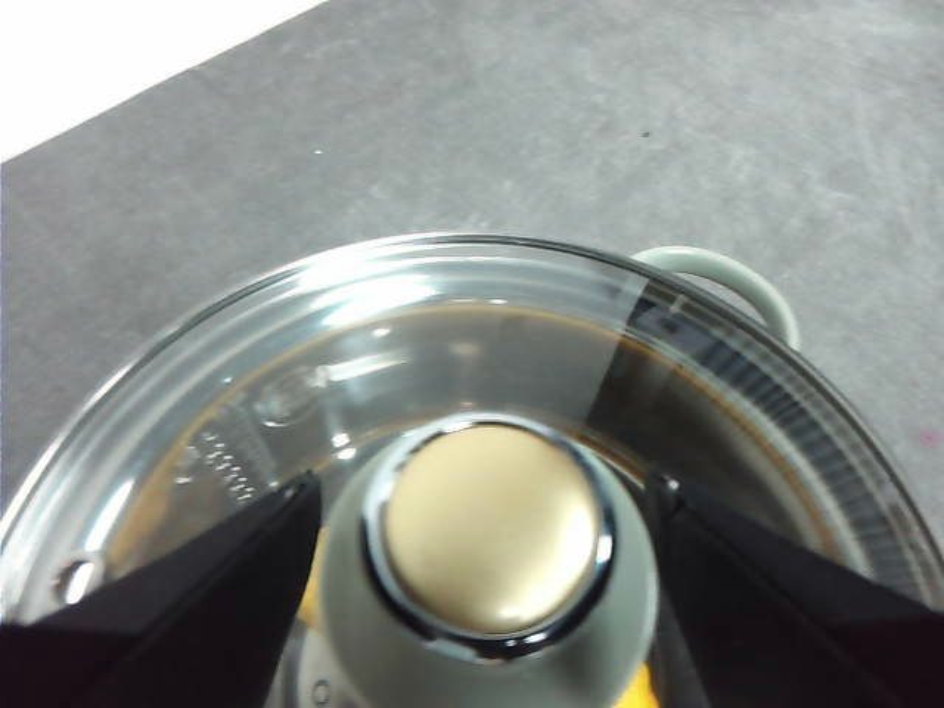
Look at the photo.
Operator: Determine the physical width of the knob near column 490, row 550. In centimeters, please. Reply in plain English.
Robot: A grasp on the knob near column 490, row 550 requires a jaw opening of about 3.8 centimeters.
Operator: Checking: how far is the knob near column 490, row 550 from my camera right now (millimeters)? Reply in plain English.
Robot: The camera sees the knob near column 490, row 550 at a depth of 119 millimeters.
